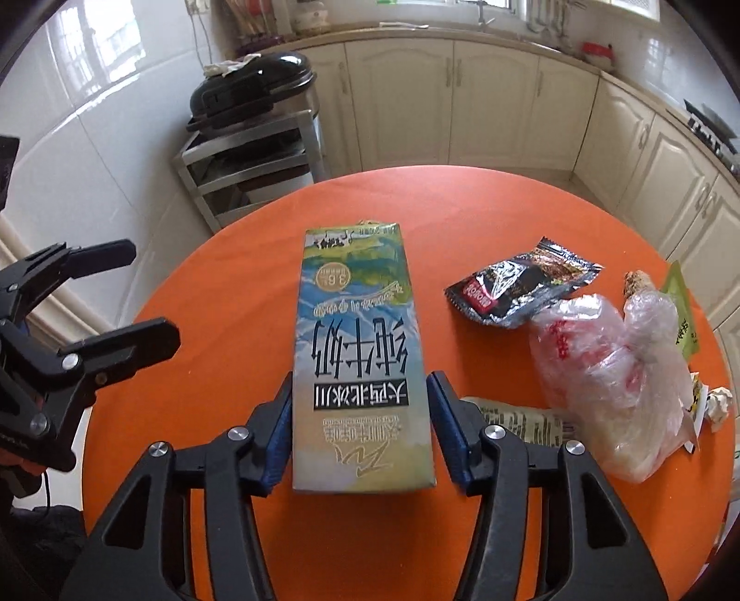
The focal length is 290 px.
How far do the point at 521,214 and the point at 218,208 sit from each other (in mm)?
750

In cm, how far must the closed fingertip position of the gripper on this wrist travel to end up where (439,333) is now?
5.1

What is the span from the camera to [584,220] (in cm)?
18.5

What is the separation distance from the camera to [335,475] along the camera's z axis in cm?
8.3

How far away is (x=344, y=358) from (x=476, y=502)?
0.094 meters

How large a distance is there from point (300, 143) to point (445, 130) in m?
0.899

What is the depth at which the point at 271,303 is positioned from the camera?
175mm

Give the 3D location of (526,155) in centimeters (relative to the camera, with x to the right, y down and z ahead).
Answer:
(90.1, -81.5, 121.9)

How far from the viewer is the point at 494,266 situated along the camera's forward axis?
0.160 m

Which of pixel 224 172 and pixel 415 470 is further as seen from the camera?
pixel 224 172

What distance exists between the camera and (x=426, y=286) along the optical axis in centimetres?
16.7

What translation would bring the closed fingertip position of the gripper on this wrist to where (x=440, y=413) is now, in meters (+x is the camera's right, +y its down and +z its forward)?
(0.027, 0.003, -0.034)

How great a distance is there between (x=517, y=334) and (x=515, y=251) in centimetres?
6.4

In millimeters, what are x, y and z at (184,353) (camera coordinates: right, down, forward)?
(-120, 34, 163)

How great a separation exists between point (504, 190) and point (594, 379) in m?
0.182

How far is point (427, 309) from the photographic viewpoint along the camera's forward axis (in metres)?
0.159

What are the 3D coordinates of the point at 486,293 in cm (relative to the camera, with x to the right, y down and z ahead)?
(6.9, -0.6, 14.9)

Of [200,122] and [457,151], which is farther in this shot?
[457,151]

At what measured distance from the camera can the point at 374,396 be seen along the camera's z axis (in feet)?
0.316

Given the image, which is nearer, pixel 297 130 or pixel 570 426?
pixel 570 426

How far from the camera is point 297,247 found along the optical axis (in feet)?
0.650

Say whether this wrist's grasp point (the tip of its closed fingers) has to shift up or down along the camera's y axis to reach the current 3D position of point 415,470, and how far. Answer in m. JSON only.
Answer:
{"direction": "down", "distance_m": 0.019}

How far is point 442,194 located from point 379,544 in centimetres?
23.8

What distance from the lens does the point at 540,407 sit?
120 mm

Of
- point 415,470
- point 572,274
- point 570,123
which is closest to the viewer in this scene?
point 415,470

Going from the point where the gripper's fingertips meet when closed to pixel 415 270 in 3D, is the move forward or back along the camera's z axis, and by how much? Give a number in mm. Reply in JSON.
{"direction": "forward", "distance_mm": 45}

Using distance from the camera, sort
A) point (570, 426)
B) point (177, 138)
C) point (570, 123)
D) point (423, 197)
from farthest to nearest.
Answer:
point (570, 123) → point (177, 138) → point (423, 197) → point (570, 426)
